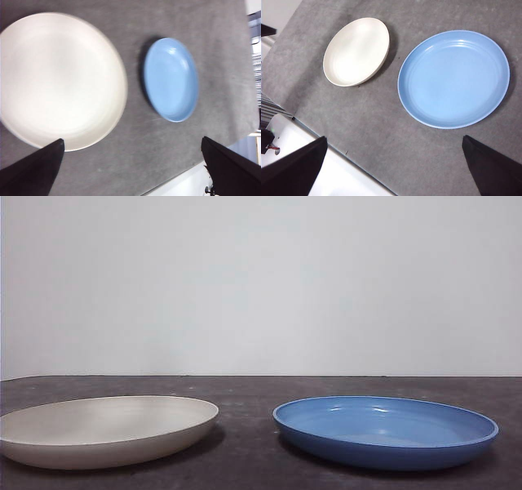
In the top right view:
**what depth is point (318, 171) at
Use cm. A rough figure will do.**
11 centimetres

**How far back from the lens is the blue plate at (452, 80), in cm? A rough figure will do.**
36 centimetres

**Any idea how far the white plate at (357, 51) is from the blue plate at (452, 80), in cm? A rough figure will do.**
27 centimetres

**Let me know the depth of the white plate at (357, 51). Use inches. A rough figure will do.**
20 inches

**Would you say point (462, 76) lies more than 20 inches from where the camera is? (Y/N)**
N

